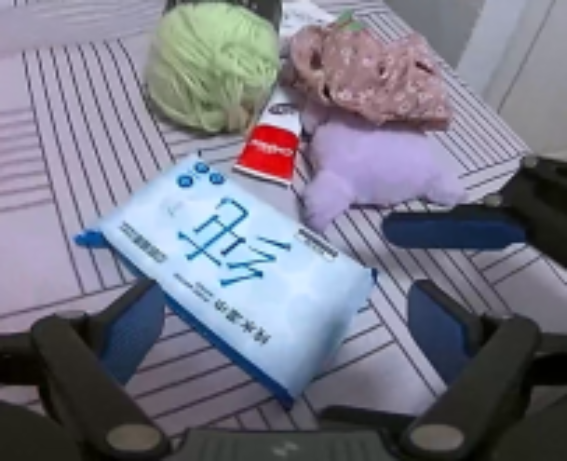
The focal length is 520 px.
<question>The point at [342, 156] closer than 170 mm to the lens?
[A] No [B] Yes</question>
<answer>A</answer>
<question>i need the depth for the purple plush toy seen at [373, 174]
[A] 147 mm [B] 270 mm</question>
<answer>B</answer>
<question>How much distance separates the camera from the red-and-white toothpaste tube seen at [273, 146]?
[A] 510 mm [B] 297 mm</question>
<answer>B</answer>
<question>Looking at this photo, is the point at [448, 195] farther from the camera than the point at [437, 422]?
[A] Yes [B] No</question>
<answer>A</answer>
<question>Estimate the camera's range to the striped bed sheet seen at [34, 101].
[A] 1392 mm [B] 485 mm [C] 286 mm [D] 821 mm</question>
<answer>C</answer>
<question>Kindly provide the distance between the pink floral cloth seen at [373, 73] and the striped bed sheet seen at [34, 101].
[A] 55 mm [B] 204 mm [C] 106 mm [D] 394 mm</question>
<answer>B</answer>
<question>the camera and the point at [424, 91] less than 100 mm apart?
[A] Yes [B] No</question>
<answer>B</answer>
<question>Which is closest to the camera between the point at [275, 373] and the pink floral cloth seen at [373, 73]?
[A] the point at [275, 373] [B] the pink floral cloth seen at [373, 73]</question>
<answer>A</answer>
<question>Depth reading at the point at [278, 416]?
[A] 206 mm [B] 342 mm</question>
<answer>A</answer>
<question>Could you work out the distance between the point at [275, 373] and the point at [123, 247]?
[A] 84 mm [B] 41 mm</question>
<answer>A</answer>
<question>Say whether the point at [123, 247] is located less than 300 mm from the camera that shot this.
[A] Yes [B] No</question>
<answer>A</answer>
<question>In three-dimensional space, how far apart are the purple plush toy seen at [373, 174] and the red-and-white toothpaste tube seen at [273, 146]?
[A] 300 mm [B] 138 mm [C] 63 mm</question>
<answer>C</answer>
